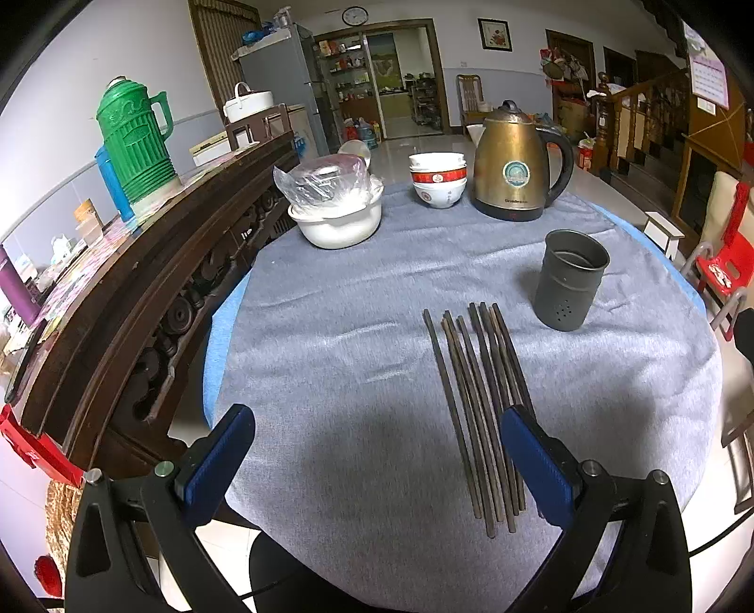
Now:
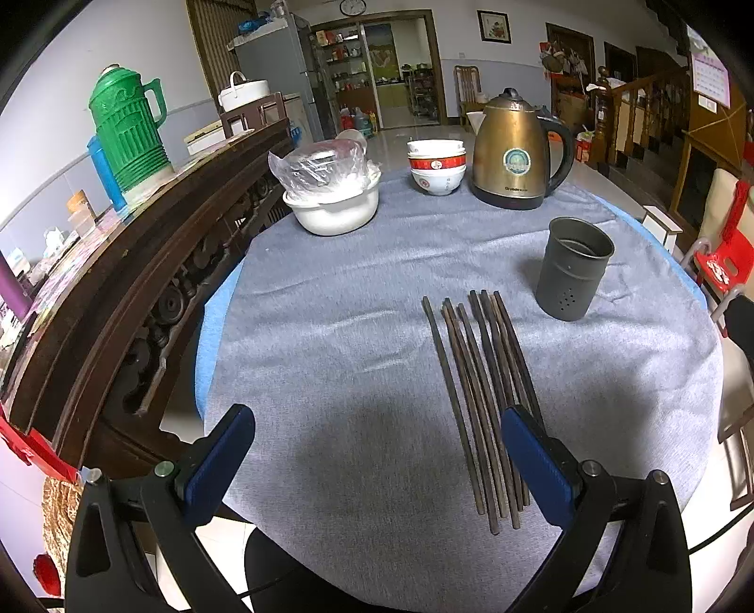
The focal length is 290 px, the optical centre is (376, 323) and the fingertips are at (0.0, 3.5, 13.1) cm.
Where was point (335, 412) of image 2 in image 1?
[338, 421]
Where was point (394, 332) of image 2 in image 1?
[395, 343]
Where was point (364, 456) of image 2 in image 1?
[366, 462]
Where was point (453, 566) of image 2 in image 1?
[450, 569]
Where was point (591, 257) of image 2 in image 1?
[586, 269]
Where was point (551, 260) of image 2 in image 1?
[548, 272]
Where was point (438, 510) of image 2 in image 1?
[436, 515]
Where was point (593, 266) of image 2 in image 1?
[588, 278]
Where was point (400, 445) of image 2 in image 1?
[400, 453]
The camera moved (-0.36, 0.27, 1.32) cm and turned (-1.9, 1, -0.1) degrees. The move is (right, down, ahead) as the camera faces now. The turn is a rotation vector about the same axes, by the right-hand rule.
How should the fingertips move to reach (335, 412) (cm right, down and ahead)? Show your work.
In image 1: (338, 421)
Lens distortion: small
With the camera's turn undone = (338, 421) rotated by (1.9, -1, 0.1) degrees = (333, 411)
Shift in x = 333 − 335 = -2 px, too small to triangulate
Depth by eye ≈ 27.8 cm
Right of the camera ≈ -4.1 cm
Down from the camera ≈ 8.9 cm
Offset = (right, down, depth) − fingertips = (-4.1, 8.9, 27.8) − (0.0, 3.5, 13.1) = (-4.1, 5.4, 14.7) cm
If I closed now, would that point be between the fingertips? no
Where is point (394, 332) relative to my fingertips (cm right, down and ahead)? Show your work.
In image 1: (395, 343)
Lens distortion: small
With the camera's turn undone = (395, 343) rotated by (1.9, -1, 0.1) degrees = (390, 333)
Shift in x = 390 − 394 = -4 px, too small to triangulate
Depth by eye ≈ 33.3 cm
Right of the camera = (x − centre x) × depth ÷ focal length = (394 − 376) × 33.3 ÷ 290 = 2.1 cm
Down from the camera = (y − centre y) × depth ÷ focal length = (332 − 323) × 33.3 ÷ 290 = 1.0 cm
Offset = (right, down, depth) − fingertips = (2.1, 1.0, 33.3) − (0.0, 3.5, 13.1) = (2.1, -2.5, 20.2) cm
If I closed now, would that point be between the fingertips? no
